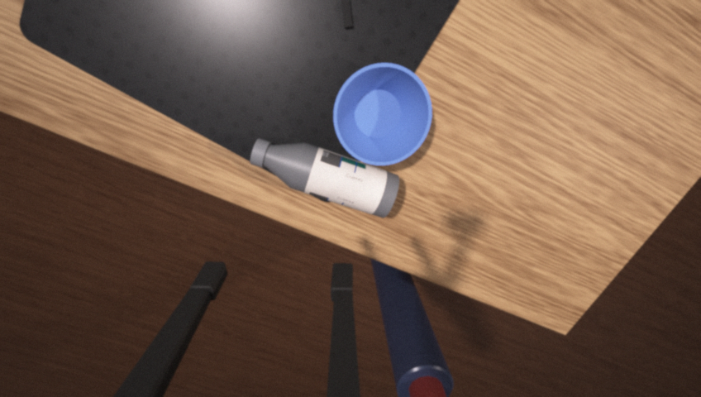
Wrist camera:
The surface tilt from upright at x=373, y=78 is 27°.
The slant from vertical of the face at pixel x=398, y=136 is 30°.
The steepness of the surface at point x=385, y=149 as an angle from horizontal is 63°.
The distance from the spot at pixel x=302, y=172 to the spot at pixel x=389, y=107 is 12.7 cm.
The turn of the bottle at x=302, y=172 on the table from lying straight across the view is 20°.
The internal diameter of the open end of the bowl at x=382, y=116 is 9.4 cm.
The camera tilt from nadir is 19°.
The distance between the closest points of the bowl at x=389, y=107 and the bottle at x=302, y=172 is 0.7 cm.
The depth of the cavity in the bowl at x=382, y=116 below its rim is 4.2 cm.
